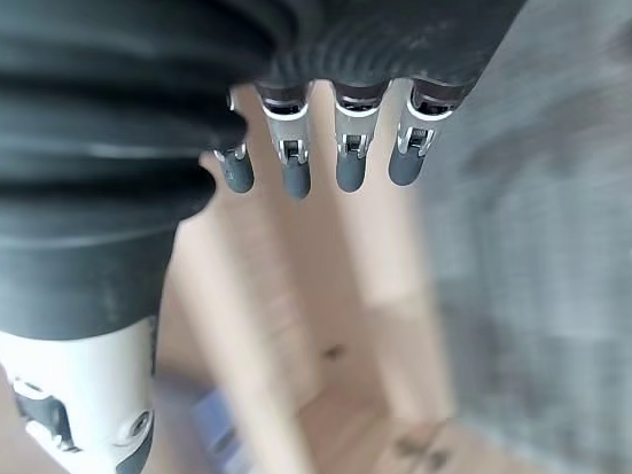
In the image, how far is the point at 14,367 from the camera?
0.186 ft

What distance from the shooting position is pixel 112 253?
53 millimetres

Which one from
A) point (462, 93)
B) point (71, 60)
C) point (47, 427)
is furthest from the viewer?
point (462, 93)

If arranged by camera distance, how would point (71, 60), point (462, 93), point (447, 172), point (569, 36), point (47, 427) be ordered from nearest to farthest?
point (71, 60), point (47, 427), point (462, 93), point (569, 36), point (447, 172)

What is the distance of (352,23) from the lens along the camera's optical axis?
7.0 cm

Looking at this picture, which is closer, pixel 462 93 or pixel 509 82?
pixel 462 93

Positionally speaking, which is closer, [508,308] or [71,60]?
[71,60]

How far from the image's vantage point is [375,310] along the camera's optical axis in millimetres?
722

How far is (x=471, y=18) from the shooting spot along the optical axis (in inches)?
2.96

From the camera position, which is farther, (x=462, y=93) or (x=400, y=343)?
(x=400, y=343)

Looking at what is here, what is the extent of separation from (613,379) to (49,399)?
0.774 metres

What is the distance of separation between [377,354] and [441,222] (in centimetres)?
28.9

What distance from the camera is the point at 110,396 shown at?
0.205 feet

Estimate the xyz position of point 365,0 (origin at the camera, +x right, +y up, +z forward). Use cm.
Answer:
(0.8, 3.9, 6.5)

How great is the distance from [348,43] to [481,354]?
749 mm

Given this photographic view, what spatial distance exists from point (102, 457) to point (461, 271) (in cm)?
69.3

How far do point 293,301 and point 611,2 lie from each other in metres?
0.681

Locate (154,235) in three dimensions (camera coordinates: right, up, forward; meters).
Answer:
(-0.027, 0.000, 0.059)

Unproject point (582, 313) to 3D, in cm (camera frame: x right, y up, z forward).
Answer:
(41.4, -12.2, 60.6)

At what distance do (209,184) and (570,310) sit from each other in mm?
702

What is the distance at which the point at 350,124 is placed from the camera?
0.507ft

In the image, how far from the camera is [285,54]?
7.1 centimetres

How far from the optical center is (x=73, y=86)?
42mm
